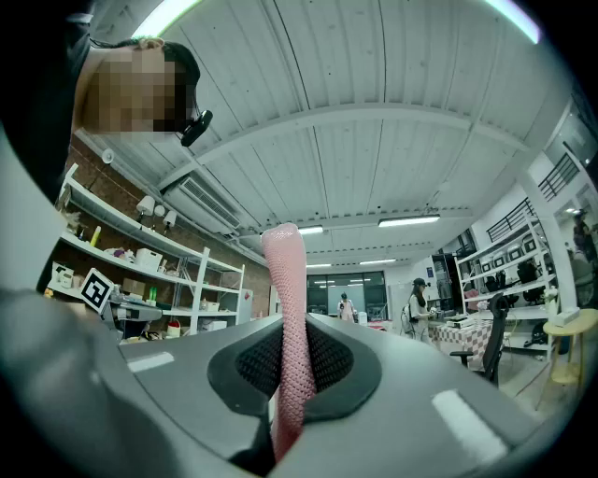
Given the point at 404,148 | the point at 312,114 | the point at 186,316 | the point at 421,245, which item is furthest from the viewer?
the point at 421,245

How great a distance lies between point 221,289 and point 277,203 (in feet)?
5.863

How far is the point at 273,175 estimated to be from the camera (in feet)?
6.127

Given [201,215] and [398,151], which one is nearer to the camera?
[398,151]

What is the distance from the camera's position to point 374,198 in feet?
7.170

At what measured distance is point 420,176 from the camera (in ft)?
5.362

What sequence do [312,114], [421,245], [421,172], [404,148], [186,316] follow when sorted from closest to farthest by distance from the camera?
[312,114] < [404,148] < [421,172] < [186,316] < [421,245]

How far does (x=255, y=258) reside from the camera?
13.330ft

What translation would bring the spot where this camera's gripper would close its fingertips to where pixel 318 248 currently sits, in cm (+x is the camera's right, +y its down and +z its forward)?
(58.8, 17.3, 425.7)

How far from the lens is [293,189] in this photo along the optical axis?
2.108 metres

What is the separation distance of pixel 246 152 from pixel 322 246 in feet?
10.779

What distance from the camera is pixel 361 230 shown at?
317.9cm

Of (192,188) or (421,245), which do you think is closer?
(192,188)

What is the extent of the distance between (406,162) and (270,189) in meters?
2.005

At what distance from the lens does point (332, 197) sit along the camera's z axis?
2.247m

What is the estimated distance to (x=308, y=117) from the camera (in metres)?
0.999

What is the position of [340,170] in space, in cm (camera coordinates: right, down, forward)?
(55.3, -96.2, 174.5)

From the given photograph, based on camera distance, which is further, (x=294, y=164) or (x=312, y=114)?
(x=294, y=164)

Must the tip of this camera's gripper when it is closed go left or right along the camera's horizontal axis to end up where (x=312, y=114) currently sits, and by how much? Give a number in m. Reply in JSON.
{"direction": "right", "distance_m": 0.121}

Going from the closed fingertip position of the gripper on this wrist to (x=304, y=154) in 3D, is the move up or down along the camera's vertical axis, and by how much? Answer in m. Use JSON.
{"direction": "up", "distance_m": 1.115}

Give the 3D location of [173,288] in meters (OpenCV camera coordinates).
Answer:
(-2.102, 0.790, 1.824)

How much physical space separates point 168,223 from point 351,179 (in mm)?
2619

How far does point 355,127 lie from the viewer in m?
1.198

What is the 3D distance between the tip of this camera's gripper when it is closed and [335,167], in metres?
1.970

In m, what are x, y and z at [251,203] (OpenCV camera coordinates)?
(-0.860, -0.680, 2.428)

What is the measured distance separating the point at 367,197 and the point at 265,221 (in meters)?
2.059

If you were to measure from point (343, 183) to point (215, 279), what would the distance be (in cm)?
315.7
